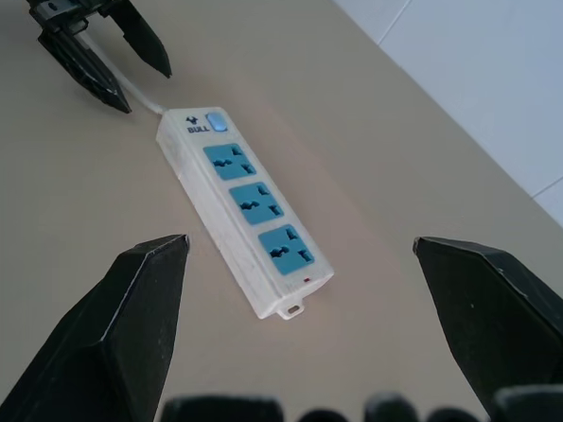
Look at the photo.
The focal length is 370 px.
Prompt: Between point (x=126, y=78) and point (x=149, y=126), what's the distance? I need it in centimetres. Digits only.
Response: 6.2

Prompt: Give me the depth of point (x=149, y=126). I need it in centimetres. Digits only.
Response: 34.3

Prompt: Camera-to-power strip @ (x=243, y=210) range? I need it in centimetres. Digits only.
Response: 28.9

Prompt: Estimate, in the real 3D scene, the distance from point (x=559, y=331) to point (x=83, y=81). I need it in centimetres. Digits only.
Response: 32.8

Prompt: What distance separates point (x=261, y=41) from the camera? I need it in centimetres. Digits only.
Response: 54.8

